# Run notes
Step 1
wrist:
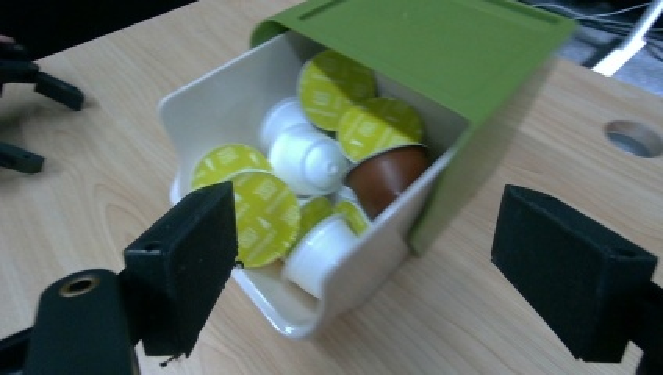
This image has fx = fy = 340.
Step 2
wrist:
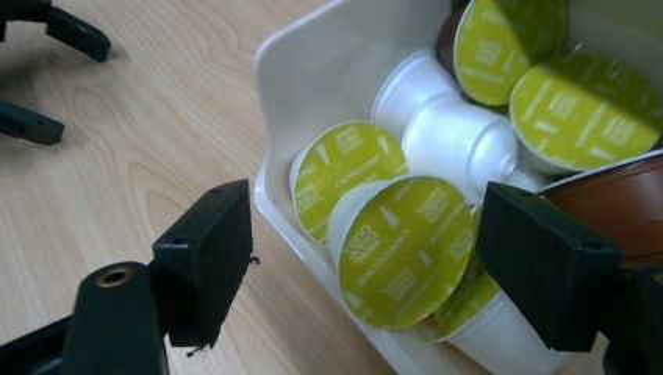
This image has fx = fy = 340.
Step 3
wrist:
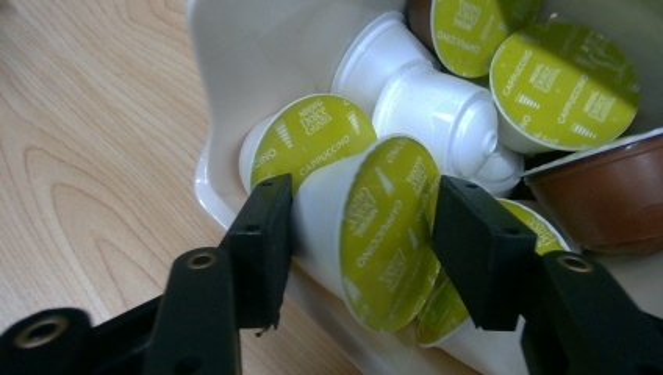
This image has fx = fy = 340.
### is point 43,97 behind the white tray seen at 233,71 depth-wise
Yes.

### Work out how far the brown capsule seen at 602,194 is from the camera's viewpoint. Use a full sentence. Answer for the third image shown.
From the lens, the brown capsule seen at 602,194 is about 3.9 inches away.

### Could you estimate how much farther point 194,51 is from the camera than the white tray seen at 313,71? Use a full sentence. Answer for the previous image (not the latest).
Measured from the camera, point 194,51 sits behind the white tray seen at 313,71 by 6.0 inches.

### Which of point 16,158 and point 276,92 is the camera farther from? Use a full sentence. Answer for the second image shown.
Of the pair point 16,158 and point 276,92, the one farther out is point 16,158.

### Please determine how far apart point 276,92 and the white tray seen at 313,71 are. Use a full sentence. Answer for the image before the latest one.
The Euclidean distance from point 276,92 to the white tray seen at 313,71 measures 0.7 inches.

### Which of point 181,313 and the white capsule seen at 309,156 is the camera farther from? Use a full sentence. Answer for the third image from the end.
Of the two, point 181,313 and the white capsule seen at 309,156, the farther is the white capsule seen at 309,156.

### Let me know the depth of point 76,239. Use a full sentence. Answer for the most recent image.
Seen from the camera, point 76,239 lies at a depth of 6.0 inches.

